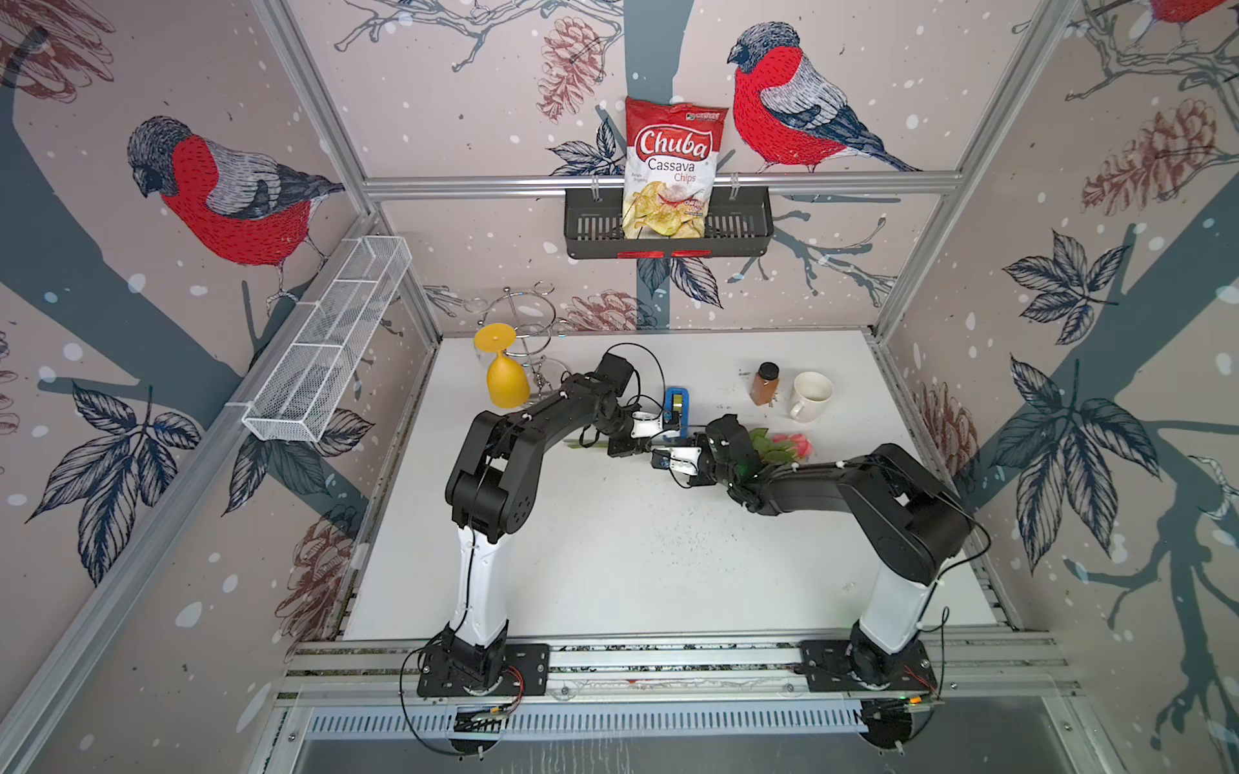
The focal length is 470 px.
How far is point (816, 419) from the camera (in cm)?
105.2
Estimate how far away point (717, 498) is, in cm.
92.1
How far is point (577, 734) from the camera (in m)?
0.696
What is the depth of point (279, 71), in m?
0.755
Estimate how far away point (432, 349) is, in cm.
126.9
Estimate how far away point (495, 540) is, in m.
0.564
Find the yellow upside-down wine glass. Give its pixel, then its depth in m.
(508, 380), 0.932 m
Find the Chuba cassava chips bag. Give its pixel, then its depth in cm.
(670, 150), 84.4 cm
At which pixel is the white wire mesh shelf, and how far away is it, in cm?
(297, 396), 71.7 cm
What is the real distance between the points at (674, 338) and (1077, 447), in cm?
80.9
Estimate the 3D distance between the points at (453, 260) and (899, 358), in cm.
114.6
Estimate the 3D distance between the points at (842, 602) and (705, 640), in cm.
25.5
